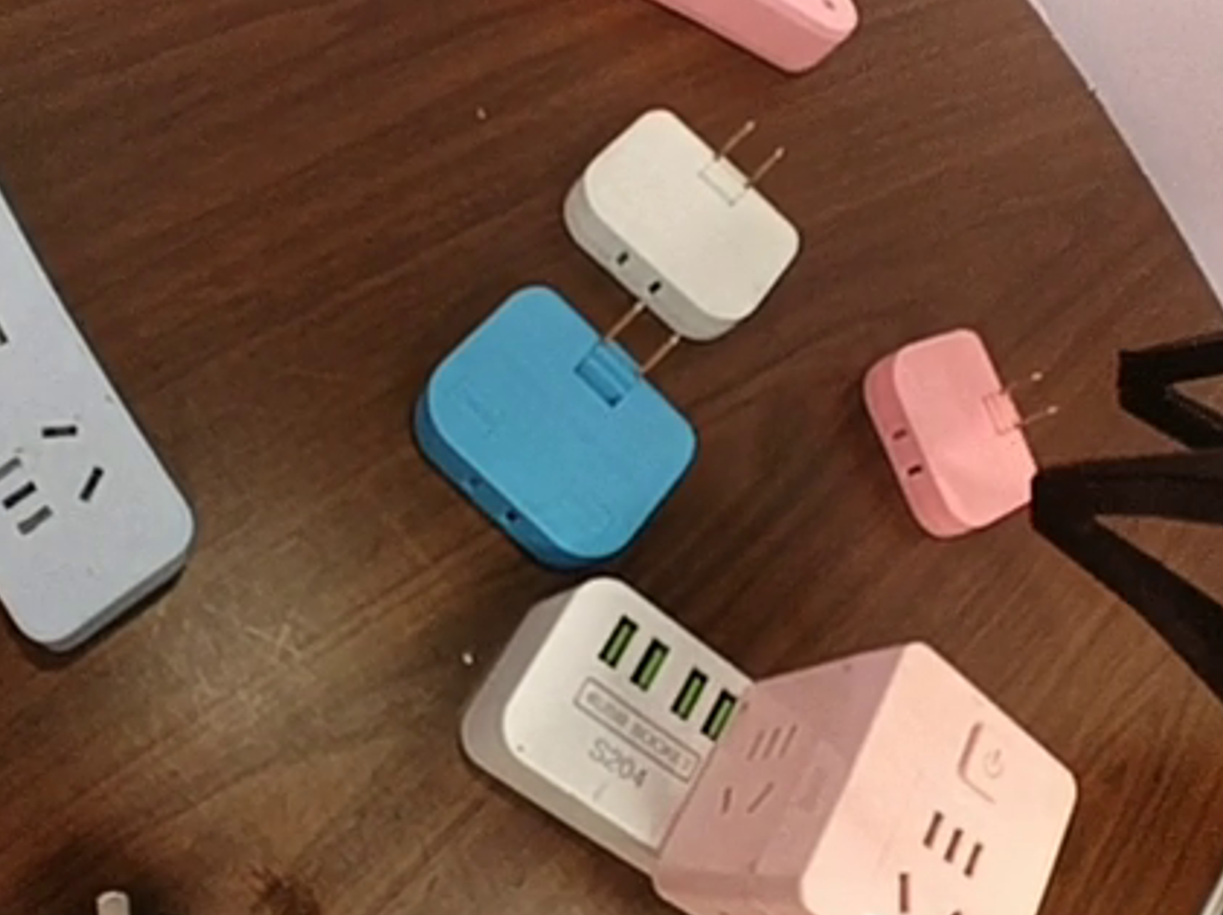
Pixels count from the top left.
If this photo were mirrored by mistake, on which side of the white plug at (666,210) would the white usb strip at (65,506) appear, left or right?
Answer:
right
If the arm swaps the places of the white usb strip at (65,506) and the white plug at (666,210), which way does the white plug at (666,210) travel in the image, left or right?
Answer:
left
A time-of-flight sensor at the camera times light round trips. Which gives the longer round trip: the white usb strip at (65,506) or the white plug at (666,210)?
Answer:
the white plug
